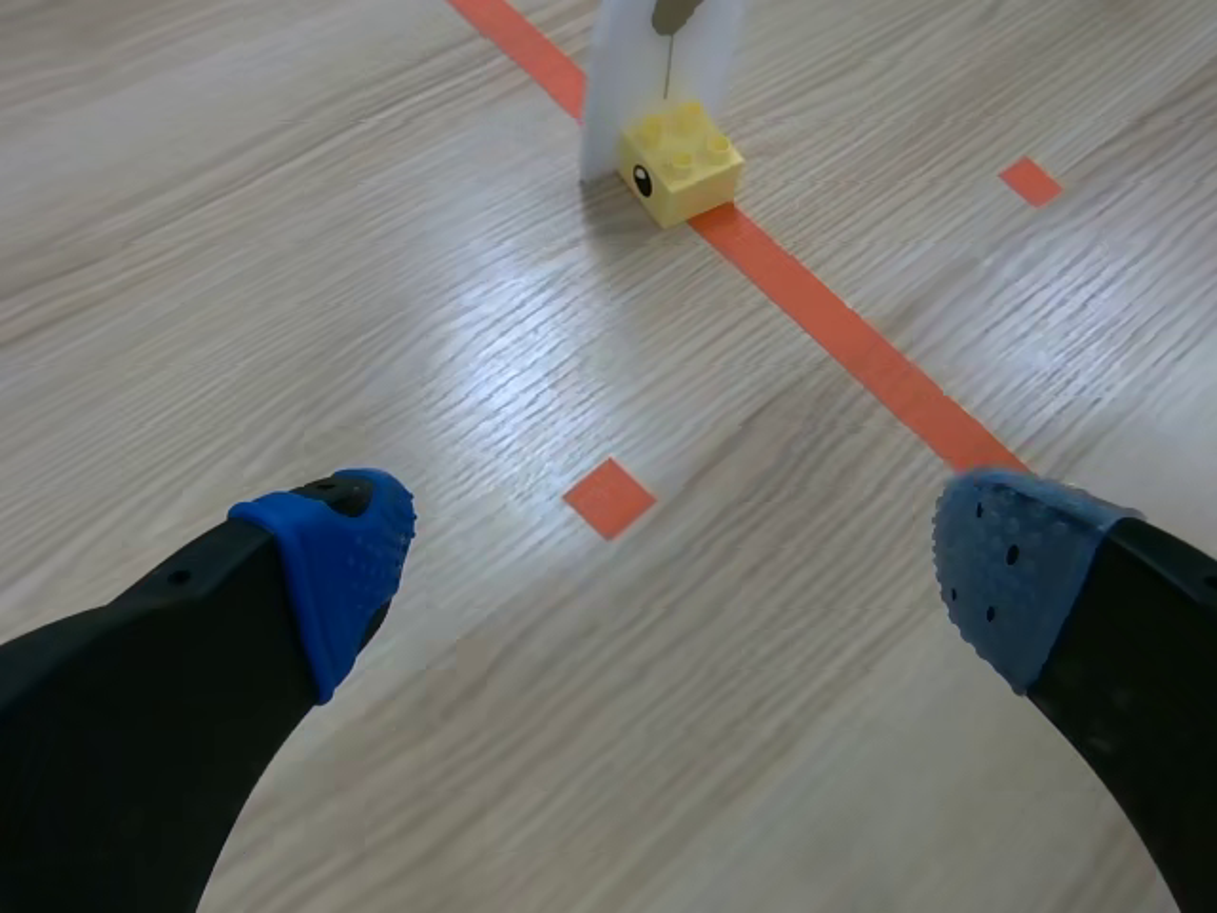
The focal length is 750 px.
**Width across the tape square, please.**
around 0.020 m

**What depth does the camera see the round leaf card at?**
around 0.242 m

